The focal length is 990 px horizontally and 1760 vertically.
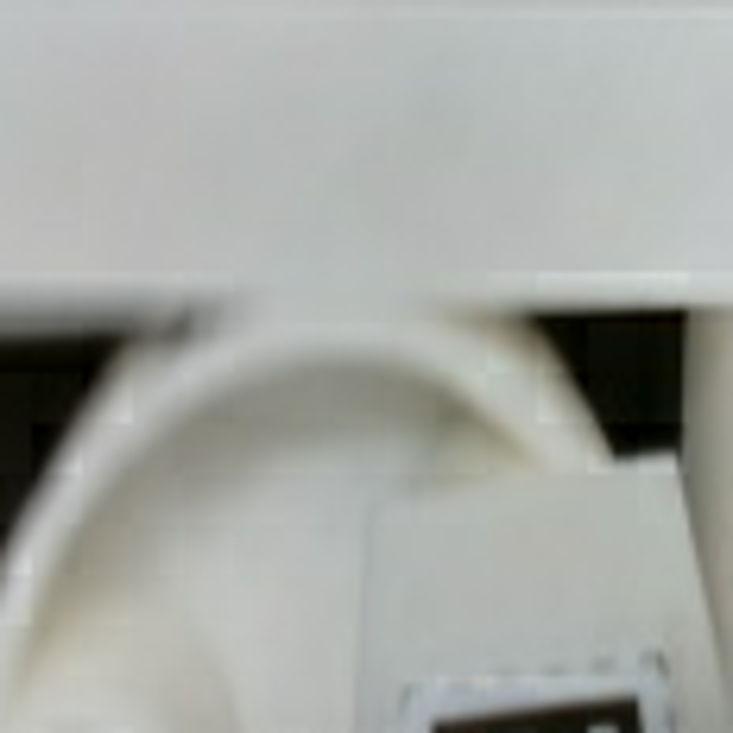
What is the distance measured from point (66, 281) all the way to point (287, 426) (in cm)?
3.2

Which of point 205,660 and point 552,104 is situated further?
point 205,660

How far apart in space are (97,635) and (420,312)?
0.168ft

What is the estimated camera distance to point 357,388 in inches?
5.30

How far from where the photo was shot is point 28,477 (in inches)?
5.98

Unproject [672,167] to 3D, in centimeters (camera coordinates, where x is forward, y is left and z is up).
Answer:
(11.3, -3.5, 1.3)

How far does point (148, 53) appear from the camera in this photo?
4.44 inches

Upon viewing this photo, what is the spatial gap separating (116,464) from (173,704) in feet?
0.083

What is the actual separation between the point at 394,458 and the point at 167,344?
3.4cm

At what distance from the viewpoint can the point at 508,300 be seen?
116mm

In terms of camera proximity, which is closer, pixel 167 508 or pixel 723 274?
pixel 723 274

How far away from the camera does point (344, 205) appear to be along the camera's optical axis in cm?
11.4

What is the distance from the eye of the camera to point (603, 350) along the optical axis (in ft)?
0.475

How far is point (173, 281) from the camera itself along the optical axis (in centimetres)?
11.7

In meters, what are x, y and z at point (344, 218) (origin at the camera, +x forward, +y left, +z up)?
(0.115, 0.002, 0.010)

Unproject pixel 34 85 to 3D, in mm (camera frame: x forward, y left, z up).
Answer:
(114, 35, 17)

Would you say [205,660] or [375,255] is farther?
[205,660]

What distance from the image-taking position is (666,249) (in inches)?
4.48

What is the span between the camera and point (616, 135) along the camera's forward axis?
0.112 meters

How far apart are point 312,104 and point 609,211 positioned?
0.114 ft

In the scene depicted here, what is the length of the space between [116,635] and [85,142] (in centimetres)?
4.2
